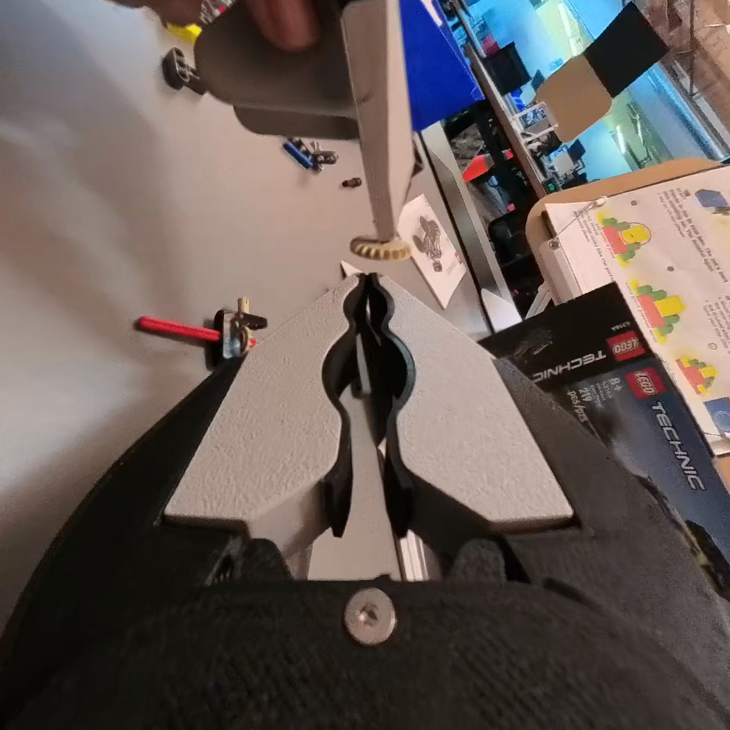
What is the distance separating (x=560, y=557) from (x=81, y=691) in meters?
0.058

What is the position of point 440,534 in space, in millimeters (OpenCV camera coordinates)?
(13, 27, 74)

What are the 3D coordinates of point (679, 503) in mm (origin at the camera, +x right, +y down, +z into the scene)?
(209, 88, 295)

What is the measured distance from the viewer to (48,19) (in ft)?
0.541

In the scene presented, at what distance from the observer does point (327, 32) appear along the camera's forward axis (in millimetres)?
110

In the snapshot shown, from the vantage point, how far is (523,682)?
49 mm

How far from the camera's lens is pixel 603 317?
1.112ft

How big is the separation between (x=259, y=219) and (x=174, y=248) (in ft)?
0.217

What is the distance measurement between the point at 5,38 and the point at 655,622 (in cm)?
24.6

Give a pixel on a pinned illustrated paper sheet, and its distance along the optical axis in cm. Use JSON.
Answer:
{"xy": [722, 303], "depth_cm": 41.7}

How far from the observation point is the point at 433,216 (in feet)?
1.593

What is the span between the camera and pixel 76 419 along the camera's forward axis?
131 mm

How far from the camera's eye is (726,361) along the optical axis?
1.325 ft

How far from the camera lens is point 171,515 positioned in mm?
68

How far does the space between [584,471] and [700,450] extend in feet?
0.956
